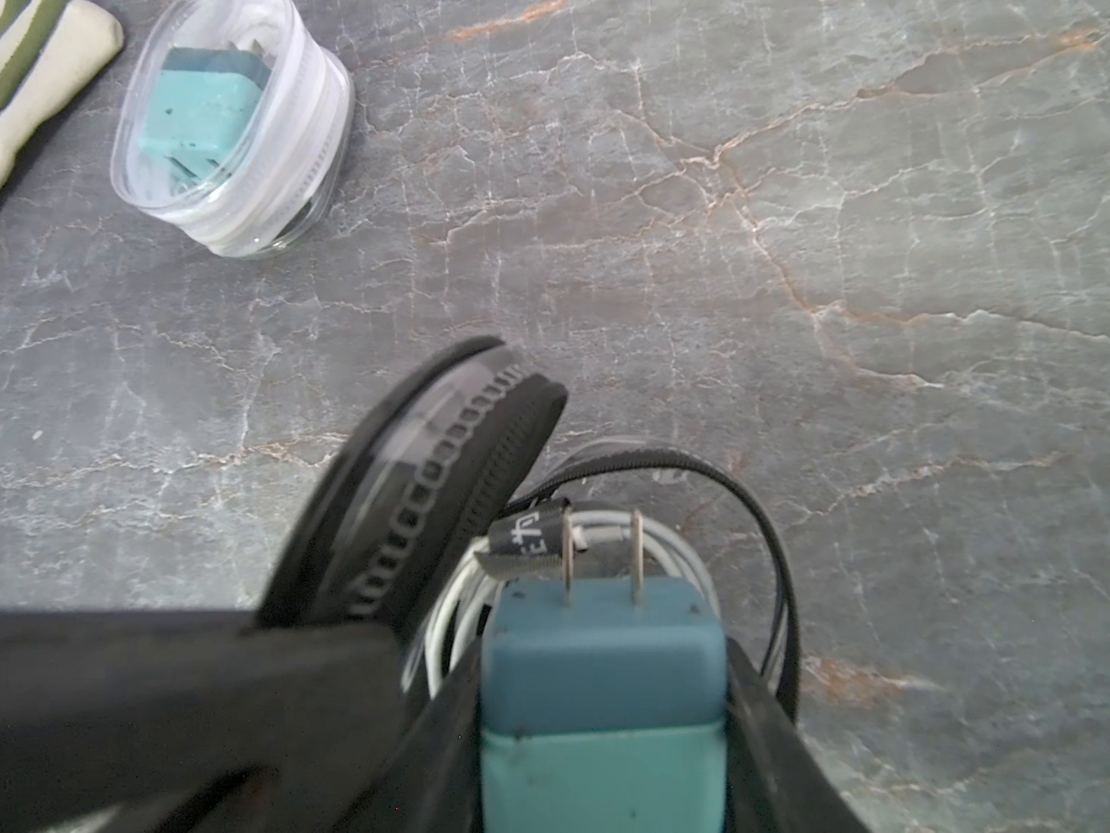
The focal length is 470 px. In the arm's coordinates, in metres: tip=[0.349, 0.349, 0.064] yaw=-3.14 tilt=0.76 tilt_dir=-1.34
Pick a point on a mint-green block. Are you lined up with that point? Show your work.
Mint-green block: at (646, 779)
Where the gripper would land if it went straight down: (599, 671)
Gap right in the picture ≈ 0.011 m
Gap up in the picture ≈ -0.010 m
Picture right, in the arm's axes = (cos(yaw), sin(yaw)) = (cos(-3.14), sin(-3.14)) = (-1.000, -0.002)
Picture up, in the arm's axes = (-sin(yaw), cos(yaw)) = (0.002, -1.000)
Move = gap right * picture right + gap up * picture up = 0.011 * (-1.000, -0.002) + (-0.010) * (0.002, -1.000) = (-0.011, 0.010) m
Goal = tip + move = (0.349, 0.349) + (-0.011, 0.010) = (0.338, 0.359) m
Length of the move = sqrt((-0.011)^2 + 0.010^2) = 0.015 m
Lined up (within 0.02 m)? 0.015 < 0.02, so yes
